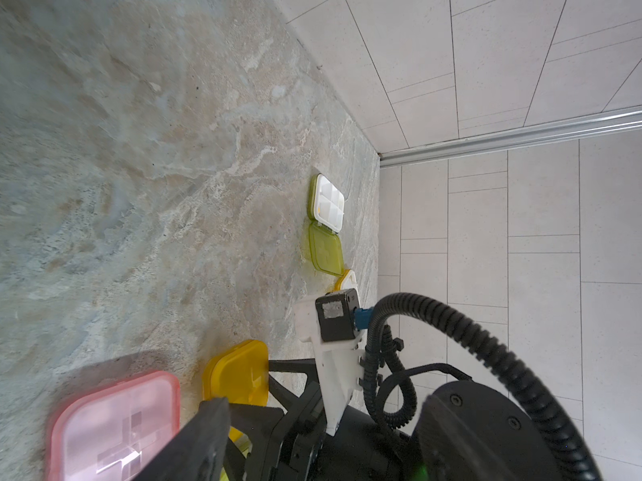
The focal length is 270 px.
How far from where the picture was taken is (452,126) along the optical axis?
625 millimetres

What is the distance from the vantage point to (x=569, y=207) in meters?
0.578

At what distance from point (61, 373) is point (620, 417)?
86.1 cm

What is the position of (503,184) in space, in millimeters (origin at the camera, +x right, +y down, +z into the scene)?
(436, -122, 641)

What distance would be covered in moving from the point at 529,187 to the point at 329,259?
1.708 feet

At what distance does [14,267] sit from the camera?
0.140m

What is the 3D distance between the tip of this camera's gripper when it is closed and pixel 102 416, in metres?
0.160

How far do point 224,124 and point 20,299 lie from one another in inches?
7.63

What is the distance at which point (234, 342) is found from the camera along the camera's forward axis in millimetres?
267

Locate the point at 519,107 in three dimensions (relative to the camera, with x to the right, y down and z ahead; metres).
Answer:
(0.399, -0.249, 0.547)

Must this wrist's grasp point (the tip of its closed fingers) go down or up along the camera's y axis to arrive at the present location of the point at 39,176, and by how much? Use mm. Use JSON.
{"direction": "up", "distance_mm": 88}

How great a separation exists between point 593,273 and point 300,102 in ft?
2.176

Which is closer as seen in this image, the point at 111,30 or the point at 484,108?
the point at 111,30

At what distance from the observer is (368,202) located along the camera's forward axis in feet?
2.104

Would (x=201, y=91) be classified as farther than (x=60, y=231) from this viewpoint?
Yes

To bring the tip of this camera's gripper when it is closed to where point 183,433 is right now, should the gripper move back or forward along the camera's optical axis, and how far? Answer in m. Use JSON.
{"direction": "back", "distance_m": 0.021}

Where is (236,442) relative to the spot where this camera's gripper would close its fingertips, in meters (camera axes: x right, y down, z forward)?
(-0.082, 0.129, 0.161)

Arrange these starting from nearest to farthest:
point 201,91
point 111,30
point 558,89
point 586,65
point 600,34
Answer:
1. point 111,30
2. point 201,91
3. point 600,34
4. point 586,65
5. point 558,89

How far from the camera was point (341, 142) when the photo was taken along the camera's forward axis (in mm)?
513

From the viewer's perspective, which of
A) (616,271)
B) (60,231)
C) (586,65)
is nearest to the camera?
(60,231)

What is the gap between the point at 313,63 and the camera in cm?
43.0

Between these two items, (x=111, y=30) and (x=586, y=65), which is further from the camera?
(x=586, y=65)

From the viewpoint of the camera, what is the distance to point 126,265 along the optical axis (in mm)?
185

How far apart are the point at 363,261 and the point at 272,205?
33.1cm

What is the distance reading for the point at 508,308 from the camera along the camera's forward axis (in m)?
0.617

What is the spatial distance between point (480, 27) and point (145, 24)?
41.8 centimetres

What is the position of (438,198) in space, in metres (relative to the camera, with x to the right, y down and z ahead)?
(0.311, -0.101, 0.710)
